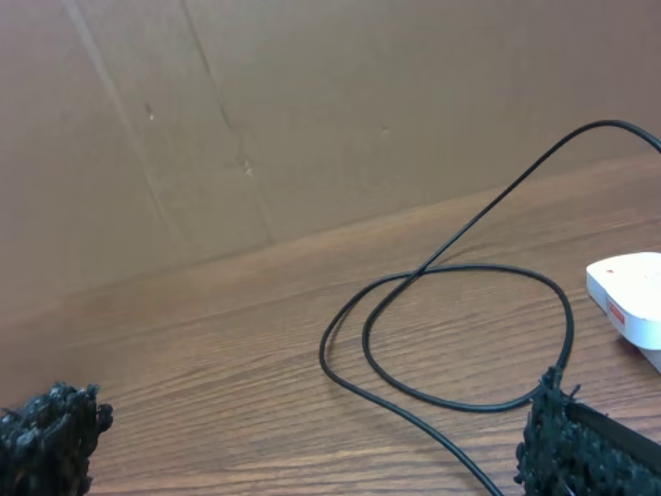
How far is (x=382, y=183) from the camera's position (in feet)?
2.02

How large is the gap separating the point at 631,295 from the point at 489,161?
336 mm

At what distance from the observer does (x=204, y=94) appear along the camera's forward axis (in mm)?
575

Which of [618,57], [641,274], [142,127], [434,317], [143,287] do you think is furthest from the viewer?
[143,287]

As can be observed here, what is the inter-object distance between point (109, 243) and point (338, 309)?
1.373 ft

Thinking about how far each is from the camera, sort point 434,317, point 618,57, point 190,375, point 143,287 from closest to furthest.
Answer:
point 434,317 → point 190,375 → point 618,57 → point 143,287

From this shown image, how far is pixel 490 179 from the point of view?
1.982ft

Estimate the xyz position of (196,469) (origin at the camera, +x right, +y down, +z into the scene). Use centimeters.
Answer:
(-10.0, 16.5, 32.9)

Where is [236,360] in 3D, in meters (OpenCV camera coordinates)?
(-0.092, 0.109, 0.434)

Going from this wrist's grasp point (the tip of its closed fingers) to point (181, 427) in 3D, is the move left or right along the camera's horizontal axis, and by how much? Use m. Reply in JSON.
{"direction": "left", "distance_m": 0.123}

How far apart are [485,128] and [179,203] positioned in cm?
43.1

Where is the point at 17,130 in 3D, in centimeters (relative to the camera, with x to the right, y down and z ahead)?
(-44.0, -16.6, 60.7)

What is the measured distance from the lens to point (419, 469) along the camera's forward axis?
0.28 m

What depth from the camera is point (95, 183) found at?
2.088ft

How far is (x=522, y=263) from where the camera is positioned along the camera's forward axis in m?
0.44

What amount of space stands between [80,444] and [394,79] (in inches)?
21.49

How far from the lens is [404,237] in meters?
0.56

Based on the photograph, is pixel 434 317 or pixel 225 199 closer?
pixel 434 317

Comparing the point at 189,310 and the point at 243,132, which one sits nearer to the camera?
the point at 189,310

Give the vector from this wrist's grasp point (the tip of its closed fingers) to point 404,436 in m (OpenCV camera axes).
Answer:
(0.053, 0.093, 0.211)

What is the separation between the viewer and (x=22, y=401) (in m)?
0.48

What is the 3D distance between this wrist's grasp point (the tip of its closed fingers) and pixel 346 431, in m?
0.25

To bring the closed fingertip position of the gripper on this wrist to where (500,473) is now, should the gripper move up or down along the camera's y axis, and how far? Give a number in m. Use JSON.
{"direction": "down", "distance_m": 0.097}

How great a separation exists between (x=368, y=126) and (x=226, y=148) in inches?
7.61

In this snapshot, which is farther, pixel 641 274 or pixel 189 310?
pixel 189 310

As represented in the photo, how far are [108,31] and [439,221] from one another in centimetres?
48.0

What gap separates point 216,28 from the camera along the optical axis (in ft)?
1.77
